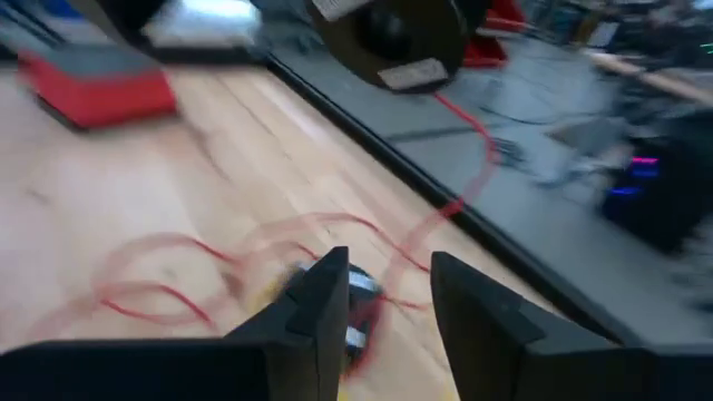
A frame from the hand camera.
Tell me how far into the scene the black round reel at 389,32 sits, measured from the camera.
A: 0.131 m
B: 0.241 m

A

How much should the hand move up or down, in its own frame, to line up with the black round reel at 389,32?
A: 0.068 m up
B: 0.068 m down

A

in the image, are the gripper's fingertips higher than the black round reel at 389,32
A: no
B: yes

A

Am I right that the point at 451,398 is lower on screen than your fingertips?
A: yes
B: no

A

